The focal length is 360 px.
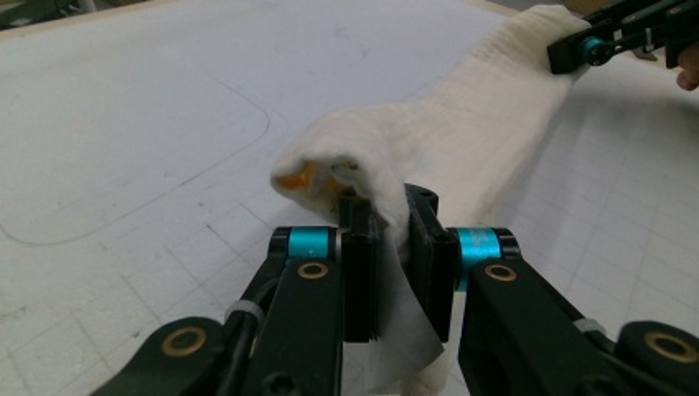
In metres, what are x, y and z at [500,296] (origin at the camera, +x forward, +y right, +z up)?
(0.066, 0.028, -0.018)

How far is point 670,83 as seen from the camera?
32.6cm

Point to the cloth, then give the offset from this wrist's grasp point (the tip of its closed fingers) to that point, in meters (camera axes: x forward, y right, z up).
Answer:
(460, 141), offset (0.081, 0.051, 0.039)

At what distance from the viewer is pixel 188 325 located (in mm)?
62

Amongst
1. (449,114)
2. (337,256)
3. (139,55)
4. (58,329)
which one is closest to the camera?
(337,256)

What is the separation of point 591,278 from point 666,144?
16.2cm

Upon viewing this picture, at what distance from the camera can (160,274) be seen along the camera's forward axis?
149mm

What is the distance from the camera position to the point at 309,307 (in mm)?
63

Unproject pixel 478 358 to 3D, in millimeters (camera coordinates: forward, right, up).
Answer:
(73, 26, -33)

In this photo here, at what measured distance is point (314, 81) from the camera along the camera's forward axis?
0.269 meters

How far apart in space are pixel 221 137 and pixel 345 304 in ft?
0.537

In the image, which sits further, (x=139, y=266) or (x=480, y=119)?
(x=480, y=119)

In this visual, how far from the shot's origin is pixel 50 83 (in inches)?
9.43

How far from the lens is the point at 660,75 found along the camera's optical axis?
0.336m

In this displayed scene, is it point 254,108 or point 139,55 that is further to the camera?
point 139,55

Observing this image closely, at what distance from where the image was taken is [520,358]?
5.8 centimetres

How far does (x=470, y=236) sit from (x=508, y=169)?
4.58 inches

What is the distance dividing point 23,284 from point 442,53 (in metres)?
0.326
